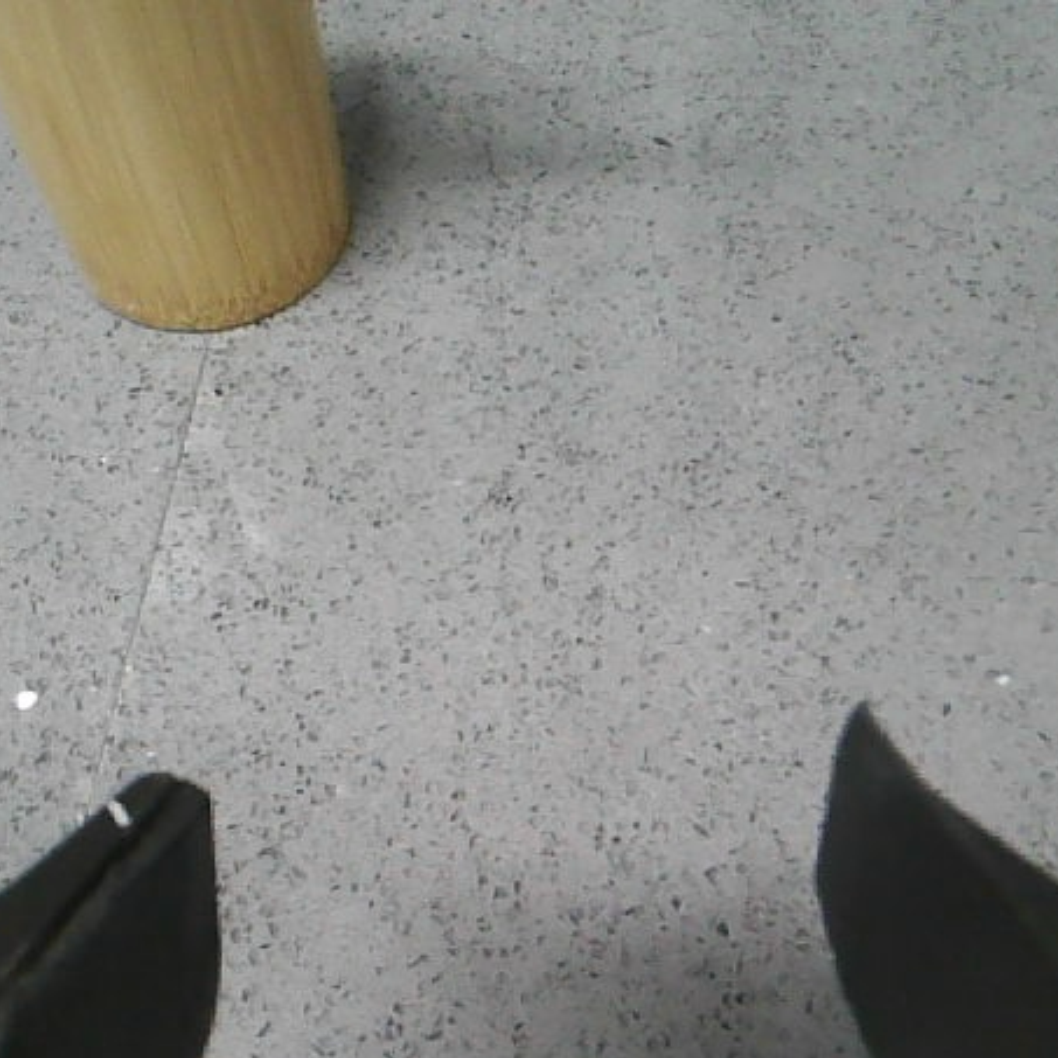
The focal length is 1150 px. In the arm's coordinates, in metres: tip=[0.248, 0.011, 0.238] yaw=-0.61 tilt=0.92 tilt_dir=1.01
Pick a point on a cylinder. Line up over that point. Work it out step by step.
Cylinder: pixel (171, 122)
Spot straight below the gripper: (560, 1050)
Offset right in the image ≈ -0.077 m
Offset up in the image ≈ 0.182 m
Image right, in the arm's axes = (cos(yaw), sin(yaw)) = (cos(-0.61), sin(-0.61)) = (0.820, -0.573)
Image up, in the arm's axes = (-sin(yaw), cos(yaw)) = (0.573, 0.820)
Move = offset right × image right + offset up × image up = -0.077 × (0.820, -0.573) + 0.182 × (0.573, 0.820) = (0.041, 0.193) m
Target = tip + move = (0.248, 0.011) + (0.041, 0.193) = (0.289, 0.204) m
Distance to move = √(0.041² + 0.193²) = 0.197 m
Lined up before moving (within 0.02 m)? 0.197 ≥ 0.02, so no
